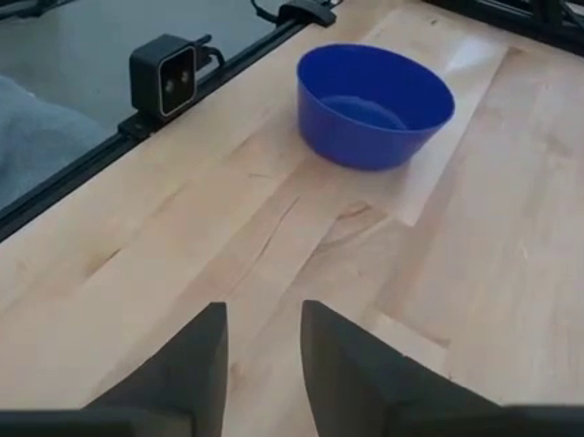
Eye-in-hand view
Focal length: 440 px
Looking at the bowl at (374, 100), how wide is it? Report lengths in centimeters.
Roughly 11 centimeters.
